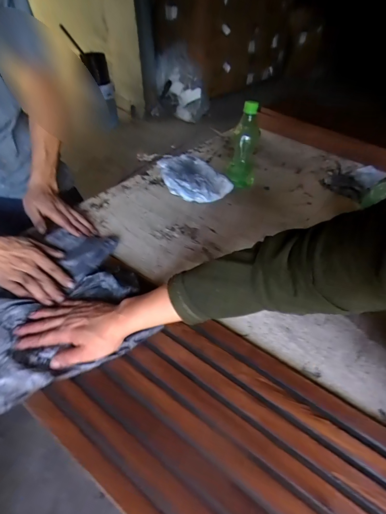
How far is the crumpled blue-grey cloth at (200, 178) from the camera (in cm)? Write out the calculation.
Endpoints: (157, 161), (226, 195)
Real span ≈ 19.9 cm
Span in pixels = √((226 − 157)² + (195 − 161)²) = 77 px
Focal length ≈ 290 px
Depth = focal length × real span ÷ span in pixels = 290 × 19.9 ÷ 77 = 74.9 cm
